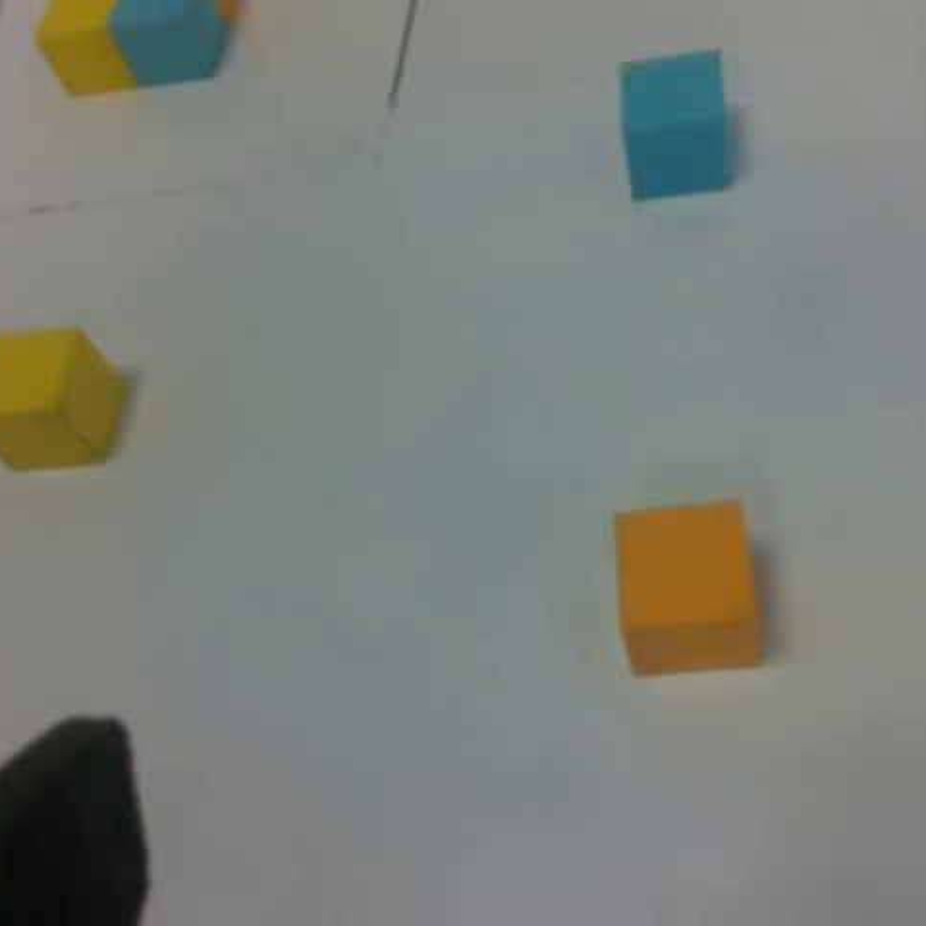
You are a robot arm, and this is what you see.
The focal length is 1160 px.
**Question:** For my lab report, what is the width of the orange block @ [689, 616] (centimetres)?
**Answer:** 3.9 centimetres

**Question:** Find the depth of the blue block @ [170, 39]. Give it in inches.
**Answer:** 23.0 inches

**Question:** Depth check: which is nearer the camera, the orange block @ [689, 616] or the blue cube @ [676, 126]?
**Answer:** The orange block

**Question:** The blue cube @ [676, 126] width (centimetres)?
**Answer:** 4.0 centimetres

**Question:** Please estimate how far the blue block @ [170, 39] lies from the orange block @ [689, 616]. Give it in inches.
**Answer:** 16.4 inches

